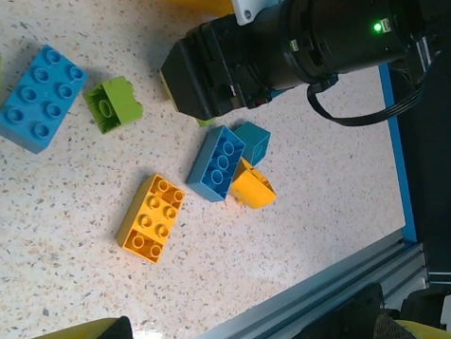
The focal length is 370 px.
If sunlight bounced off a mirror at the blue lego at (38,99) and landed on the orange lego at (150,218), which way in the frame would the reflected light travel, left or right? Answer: right
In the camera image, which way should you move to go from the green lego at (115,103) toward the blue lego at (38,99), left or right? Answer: left
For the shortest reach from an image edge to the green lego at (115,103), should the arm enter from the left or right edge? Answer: left
